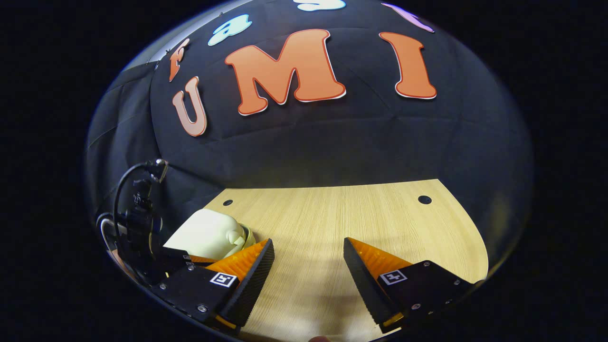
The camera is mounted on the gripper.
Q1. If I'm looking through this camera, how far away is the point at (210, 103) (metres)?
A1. 0.459 metres

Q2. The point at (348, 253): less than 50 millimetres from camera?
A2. nope

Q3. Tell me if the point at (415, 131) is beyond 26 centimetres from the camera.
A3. yep

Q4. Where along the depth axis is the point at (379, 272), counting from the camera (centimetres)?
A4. 7.5 centimetres

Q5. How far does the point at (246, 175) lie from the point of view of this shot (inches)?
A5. 26.5 inches

